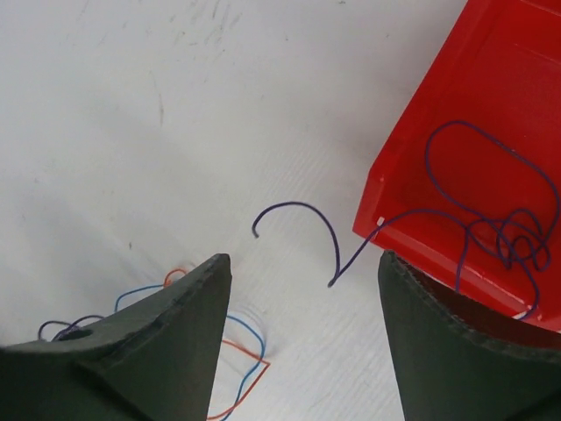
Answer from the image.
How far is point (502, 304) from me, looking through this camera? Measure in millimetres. 186 mm
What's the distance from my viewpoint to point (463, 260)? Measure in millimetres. 189 mm
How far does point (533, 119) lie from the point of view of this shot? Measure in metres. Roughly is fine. 0.21 m
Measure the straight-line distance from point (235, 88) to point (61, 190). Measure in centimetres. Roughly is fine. 19 cm
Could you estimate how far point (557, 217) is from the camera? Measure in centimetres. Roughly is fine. 20 cm
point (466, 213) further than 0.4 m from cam no
